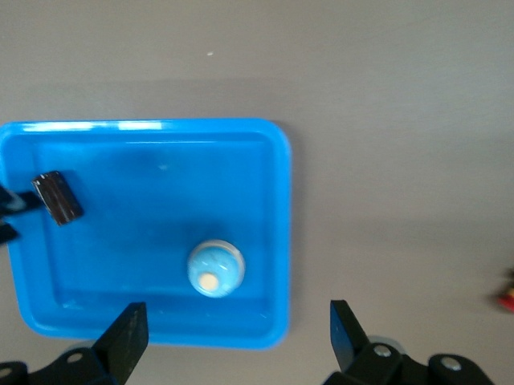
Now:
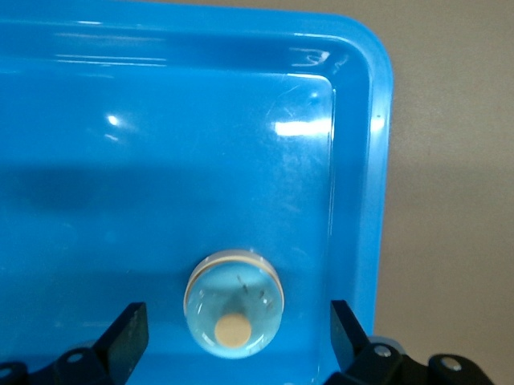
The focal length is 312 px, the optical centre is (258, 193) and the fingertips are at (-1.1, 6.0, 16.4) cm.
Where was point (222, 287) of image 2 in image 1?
[203, 259]
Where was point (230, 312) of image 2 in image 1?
[207, 272]
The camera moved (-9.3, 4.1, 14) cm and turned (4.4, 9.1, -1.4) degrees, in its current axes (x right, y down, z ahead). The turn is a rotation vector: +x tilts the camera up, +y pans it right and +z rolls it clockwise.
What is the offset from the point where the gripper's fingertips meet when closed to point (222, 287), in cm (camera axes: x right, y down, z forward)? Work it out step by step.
Match in image 1: (203, 259)
Lens distortion: small
Corrected for the turn = (203, 259) rotated by (-4.4, -9.1, 1.4) degrees = (146, 286)
Parallax in x = 146 - 222 = -76 px
Pixels from centre = 146 - 258 = -112 px
Depth = (focal length × move right - pixels from centre × move ahead) / parallax = (312 × (-9.3) - (-112) × 14) / (-76) = (-2901.6 - (-1568)) / (-76) = -1333.6 / (-76) = 17.5 cm
Right of the camera = (x - centre x) × depth / focal length = (222 - 258) × 17.5 / 312 = -2.0 cm
Down from the camera = (y - centre y) × depth / focal length = (287 - 193) × 17.5 / 312 = 5.3 cm
Offset = (right, down, depth) - fingertips = (-2.0, 5.3, 17.5) - (-1.1, 6.0, 16.4) = (-0.9, -0.7, 1.1) cm
If I closed now, would that point be between the fingertips? maybe
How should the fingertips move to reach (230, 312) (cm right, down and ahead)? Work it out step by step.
Match in image 1: (207, 272)
Lens distortion: small
Corrected for the turn = (207, 272) rotated by (-4.4, -9.1, 1.4) degrees = (150, 300)
Parallax in x = 150 - 230 = -80 px
Pixels from centre = 150 - 258 = -108 px
Depth = (focal length × move right - pixels from centre × move ahead) / parallax = (312 × (-9.3) - (-108) × 14) / (-80) = (-2901.6 - (-1512)) / (-80) = -1389.6 / (-80) = 17.4 cm
Right of the camera = (x - centre x) × depth / focal length = (230 - 258) × 17.4 / 312 = -1.6 cm
Down from the camera = (y - centre y) × depth / focal length = (312 - 193) × 17.4 / 312 = 6.6 cm
Offset = (right, down, depth) - fingertips = (-1.6, 6.6, 17.4) - (-1.1, 6.0, 16.4) = (-0.5, 0.6, 1.0) cm
If I closed now, would that point be between the fingertips? maybe
